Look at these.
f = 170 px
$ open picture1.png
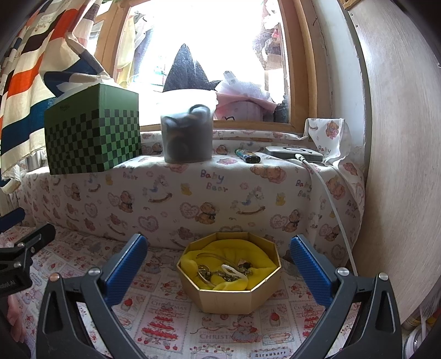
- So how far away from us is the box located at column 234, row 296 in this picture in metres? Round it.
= 0.13
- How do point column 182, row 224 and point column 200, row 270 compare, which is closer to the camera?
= point column 200, row 270
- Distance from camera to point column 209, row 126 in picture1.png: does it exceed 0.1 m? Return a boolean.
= True
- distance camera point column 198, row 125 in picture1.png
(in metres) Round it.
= 0.22
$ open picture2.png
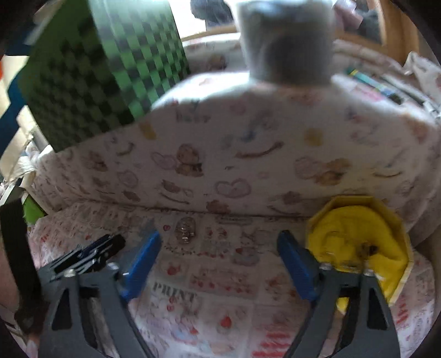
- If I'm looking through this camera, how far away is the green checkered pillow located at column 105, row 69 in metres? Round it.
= 0.07
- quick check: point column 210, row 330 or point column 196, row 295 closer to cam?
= point column 210, row 330
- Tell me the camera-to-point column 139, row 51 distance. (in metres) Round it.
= 0.09
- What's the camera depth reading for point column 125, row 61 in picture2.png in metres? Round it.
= 0.08
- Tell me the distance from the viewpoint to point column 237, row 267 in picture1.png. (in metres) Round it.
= 0.20
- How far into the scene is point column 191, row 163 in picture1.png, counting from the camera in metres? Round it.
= 0.22
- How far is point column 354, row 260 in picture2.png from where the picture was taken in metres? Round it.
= 0.11
